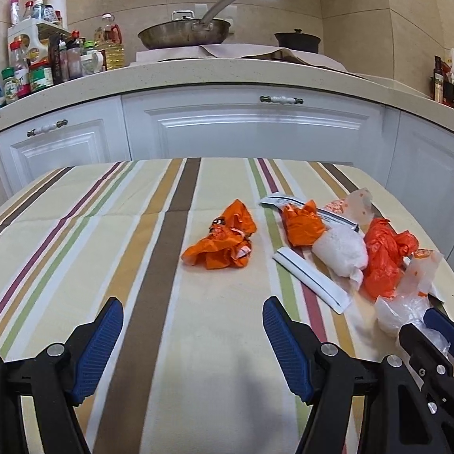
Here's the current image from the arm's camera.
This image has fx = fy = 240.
Q: Based on the image, is the red-orange bag @ column 225, row 247 more than 16 cm across? Reply YES or NO.
A: NO
Q: Compared with the red-orange bag @ column 225, row 247, is the red plastic bag @ column 387, row 247 on the right or the left in the picture?
A: right
